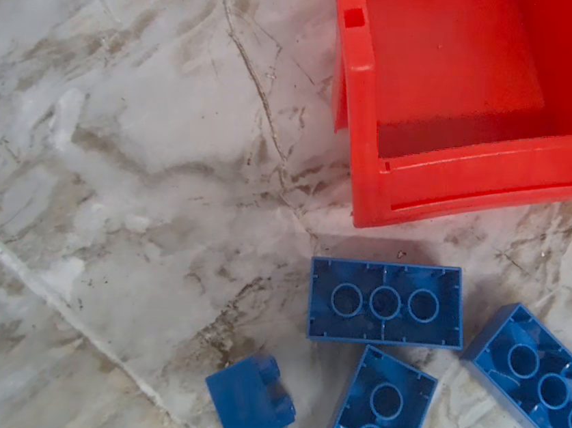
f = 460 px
**Which way in the image would the blue lego located at column 545, row 387 need to slide to cover the blue brick located at column 395, row 305, left or right?**
Left

**Would the blue lego located at column 545, row 387 have a bigger row number than the blue brick located at column 395, row 305 in an image array where row 0 is the top?**
Yes

**Starting at the blue brick located at column 395, row 305 and applying the offset to the blue lego located at column 545, row 387 twice, on which side of the blue lego located at column 545, row 387 do you land, left or right?**
Right

